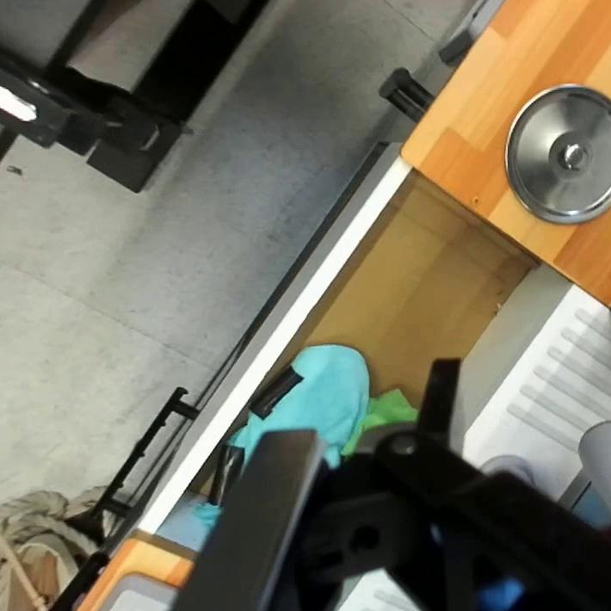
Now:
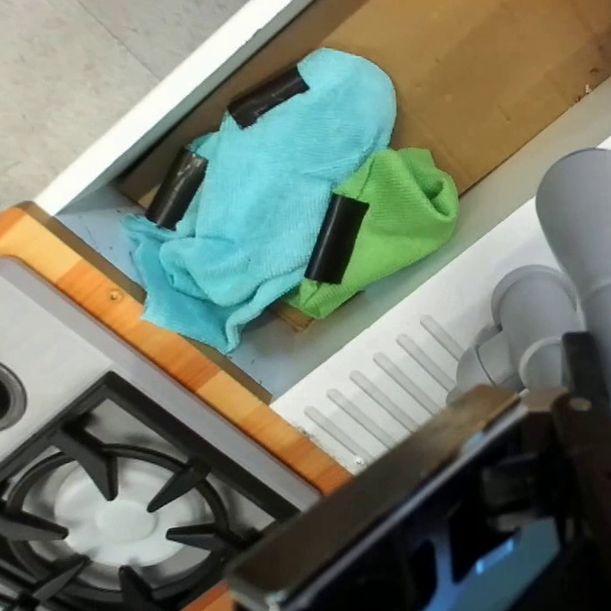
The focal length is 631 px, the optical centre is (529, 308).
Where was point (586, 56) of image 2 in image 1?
[491, 286]
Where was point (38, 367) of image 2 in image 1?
out of view
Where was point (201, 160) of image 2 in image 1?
[239, 450]
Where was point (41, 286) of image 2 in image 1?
[157, 587]
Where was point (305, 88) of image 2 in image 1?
[300, 379]
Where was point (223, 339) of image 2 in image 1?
hidden
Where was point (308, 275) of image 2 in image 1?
hidden
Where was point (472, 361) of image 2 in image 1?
hidden
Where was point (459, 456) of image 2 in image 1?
on the gripper
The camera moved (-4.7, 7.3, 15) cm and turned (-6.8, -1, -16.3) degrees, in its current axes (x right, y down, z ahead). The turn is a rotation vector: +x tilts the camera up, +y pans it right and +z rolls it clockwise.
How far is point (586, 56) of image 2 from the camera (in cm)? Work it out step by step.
Match in image 1: (491, 286)
Lens distortion: small
With the camera's turn undone = (491, 286) rotated by (6.8, 1, 16.3) degrees = (520, 203)
Disparity in y = 203 - 56 = 147 px
Pixels from centre = 203 - 308 = -105 px
Depth = (focal length × move down - pixels from centre × move ahead) / disparity = (631 × 7.3 - (-105) × 15) / 147 = (4606.3 - (-1575)) / 147 = 6181.3 / 147 = 42.0 cm
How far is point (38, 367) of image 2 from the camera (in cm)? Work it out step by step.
Match in image 1: out of view, so can't triangulate
Estimated depth ≈ 32.4 cm
